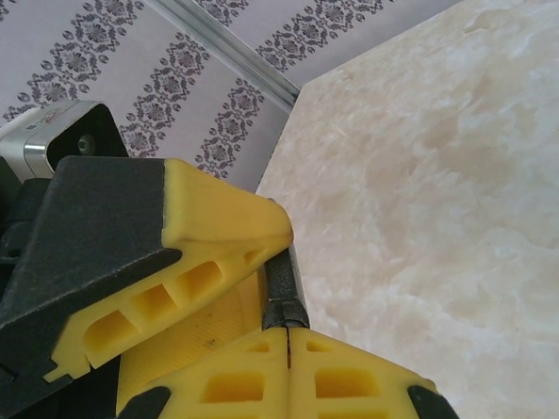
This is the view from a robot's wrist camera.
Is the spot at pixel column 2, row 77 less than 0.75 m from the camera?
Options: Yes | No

Yes

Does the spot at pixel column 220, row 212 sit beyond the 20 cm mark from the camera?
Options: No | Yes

No

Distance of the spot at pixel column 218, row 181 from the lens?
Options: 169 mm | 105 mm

105 mm

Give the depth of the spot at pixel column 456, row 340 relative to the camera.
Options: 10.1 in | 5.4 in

10.1 in

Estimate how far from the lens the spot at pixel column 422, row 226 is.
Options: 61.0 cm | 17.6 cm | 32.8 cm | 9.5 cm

32.8 cm

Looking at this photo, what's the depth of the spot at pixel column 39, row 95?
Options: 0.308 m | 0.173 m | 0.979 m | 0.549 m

0.549 m

